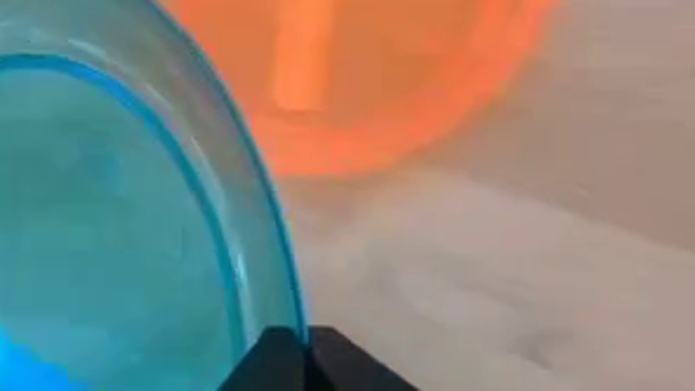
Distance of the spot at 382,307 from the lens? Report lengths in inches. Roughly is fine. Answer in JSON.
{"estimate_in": 10}
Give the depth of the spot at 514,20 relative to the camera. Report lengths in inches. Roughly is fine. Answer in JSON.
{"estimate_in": 10}
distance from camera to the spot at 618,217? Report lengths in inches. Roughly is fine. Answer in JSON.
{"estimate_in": 9}
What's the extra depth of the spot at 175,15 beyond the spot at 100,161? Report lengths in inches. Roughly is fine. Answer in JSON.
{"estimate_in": 6}
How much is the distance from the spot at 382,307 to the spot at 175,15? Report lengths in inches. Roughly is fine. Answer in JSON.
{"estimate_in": 6}
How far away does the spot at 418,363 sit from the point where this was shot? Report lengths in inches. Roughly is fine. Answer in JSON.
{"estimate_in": 9}
